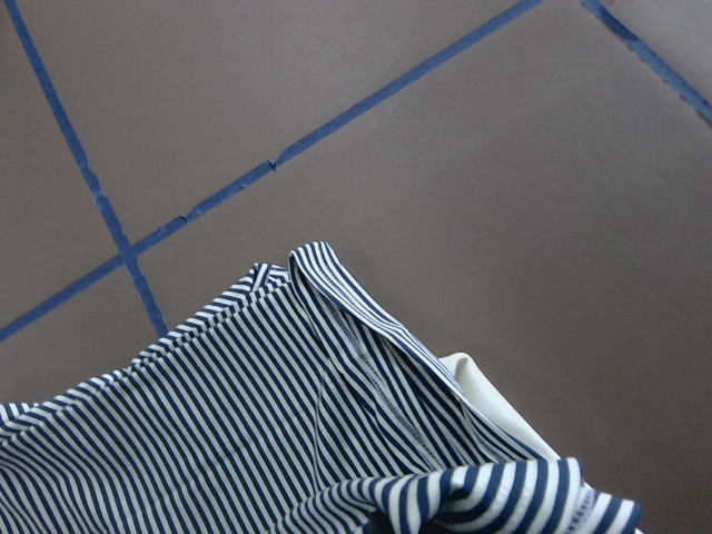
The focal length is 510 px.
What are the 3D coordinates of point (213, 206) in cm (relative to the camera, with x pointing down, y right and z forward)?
(-4.4, -10.8, 38.5)

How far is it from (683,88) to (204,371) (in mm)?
376

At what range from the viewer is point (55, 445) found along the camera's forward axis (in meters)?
0.326

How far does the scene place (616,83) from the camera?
362 mm

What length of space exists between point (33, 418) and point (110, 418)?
0.050 m

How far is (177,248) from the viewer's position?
37.8 cm

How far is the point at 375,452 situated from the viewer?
0.299 meters

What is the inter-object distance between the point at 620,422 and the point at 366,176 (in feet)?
0.738

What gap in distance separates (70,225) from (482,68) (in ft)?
1.107

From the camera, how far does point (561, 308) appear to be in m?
0.321

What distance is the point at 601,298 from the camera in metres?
0.319

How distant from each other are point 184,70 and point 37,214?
16.6 centimetres

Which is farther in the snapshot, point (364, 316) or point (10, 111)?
point (10, 111)

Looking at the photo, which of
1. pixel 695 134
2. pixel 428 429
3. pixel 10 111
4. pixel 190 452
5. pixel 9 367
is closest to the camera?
pixel 428 429

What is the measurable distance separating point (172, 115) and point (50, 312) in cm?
17.9

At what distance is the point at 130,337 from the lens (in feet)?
1.188

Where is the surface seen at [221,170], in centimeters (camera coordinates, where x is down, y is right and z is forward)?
(-7.2, -10.4, 39.3)

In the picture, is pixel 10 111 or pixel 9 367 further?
pixel 10 111

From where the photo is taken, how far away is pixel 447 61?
39.0 centimetres

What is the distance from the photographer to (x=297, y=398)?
31.7 centimetres

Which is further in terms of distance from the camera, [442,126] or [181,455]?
[442,126]

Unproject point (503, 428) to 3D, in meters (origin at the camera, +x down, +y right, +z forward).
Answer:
(0.092, 0.082, 0.290)

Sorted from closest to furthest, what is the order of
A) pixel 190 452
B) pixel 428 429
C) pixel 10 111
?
pixel 428 429
pixel 190 452
pixel 10 111
